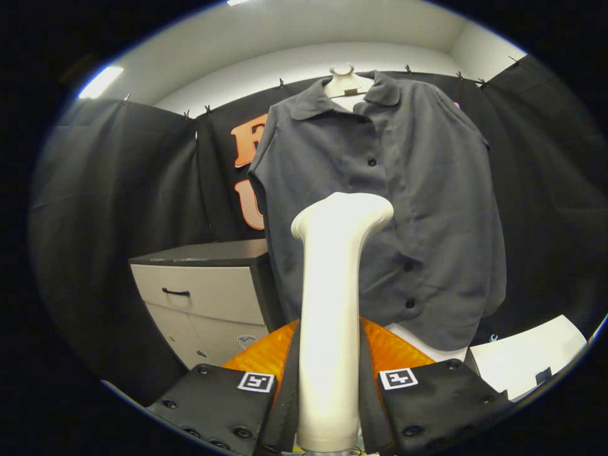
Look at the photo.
(1) What distance separates pixel (240, 193) from the camera in metres?
Solution: about 1.12 m
(2) Does the gap between the lens and pixel (372, 208) exceed 0.09 m? True or false?
Solution: true
(3) For this image, determine the depth of pixel (437, 349). Give it in metres.
Solution: about 0.26 m
(4) Ranking pixel (180, 269) and pixel (416, 120) by distance from the camera, which comes out farther?
Solution: pixel (180, 269)
(5) please estimate depth for pixel (424, 290)
Give it in metres.
Solution: about 0.28 m
(6) distance from pixel (437, 349) to pixel (425, 317) in metres?
Solution: about 0.10 m
(7) Camera-to-pixel (425, 317) range in metres?
Solution: about 0.28 m
